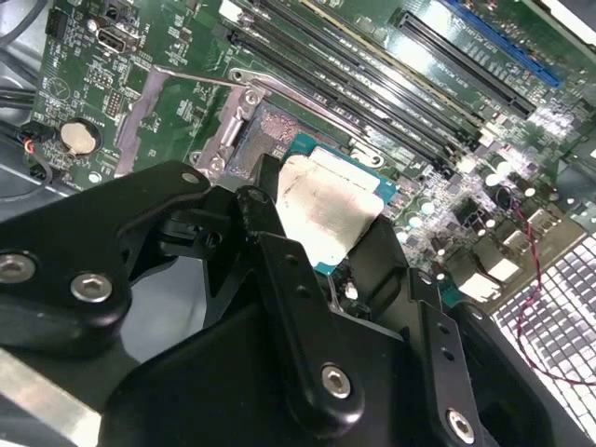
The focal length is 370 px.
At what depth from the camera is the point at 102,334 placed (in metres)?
0.060

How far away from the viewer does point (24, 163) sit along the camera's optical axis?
23.1cm

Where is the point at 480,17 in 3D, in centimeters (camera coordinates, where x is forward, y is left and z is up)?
(17.1, -8.6, 9.5)

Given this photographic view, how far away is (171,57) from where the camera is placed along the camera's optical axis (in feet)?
0.650

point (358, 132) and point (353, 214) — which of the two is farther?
point (358, 132)

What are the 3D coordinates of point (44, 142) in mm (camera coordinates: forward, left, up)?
(216, 150, 47)

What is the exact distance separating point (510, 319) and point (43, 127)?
1.007ft

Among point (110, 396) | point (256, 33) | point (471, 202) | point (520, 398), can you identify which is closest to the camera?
point (110, 396)

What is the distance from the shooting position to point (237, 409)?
6.0cm

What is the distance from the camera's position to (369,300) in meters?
0.135

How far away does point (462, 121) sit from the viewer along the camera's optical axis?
8.24 inches

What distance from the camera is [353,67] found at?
19.7 cm

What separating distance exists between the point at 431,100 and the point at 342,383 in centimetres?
18.3

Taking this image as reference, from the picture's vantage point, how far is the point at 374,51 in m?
0.193

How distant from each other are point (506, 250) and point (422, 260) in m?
0.054

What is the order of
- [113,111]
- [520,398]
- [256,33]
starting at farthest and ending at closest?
[113,111] → [256,33] → [520,398]

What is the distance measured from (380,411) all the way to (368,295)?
67 millimetres

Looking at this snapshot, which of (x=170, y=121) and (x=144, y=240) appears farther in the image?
(x=170, y=121)

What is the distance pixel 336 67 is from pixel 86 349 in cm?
18.0

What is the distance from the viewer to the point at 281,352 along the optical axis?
2.73 inches

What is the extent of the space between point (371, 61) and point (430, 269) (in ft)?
0.502

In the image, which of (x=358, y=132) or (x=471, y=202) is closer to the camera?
(x=358, y=132)

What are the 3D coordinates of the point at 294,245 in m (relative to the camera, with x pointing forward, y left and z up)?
(0.096, 0.000, -0.006)
